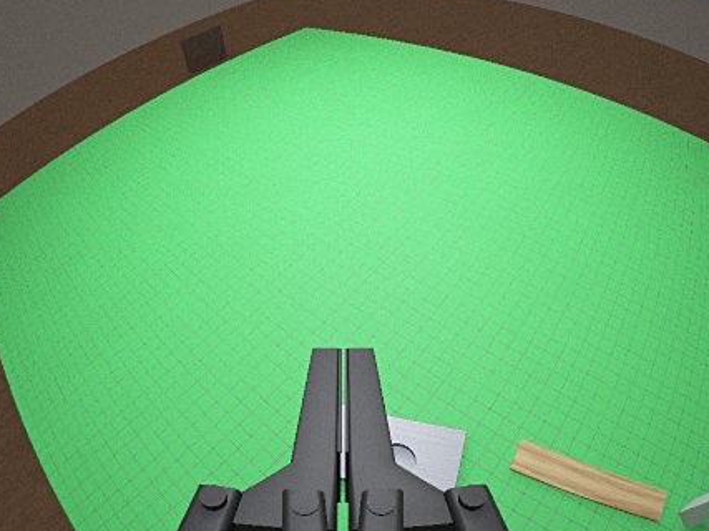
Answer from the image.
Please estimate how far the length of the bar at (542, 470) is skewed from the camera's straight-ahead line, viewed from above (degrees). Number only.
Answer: 54
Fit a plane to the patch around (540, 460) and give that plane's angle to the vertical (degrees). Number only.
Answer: 90
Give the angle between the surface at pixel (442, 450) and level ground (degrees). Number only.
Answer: 0
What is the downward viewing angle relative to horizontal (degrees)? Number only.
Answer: 49
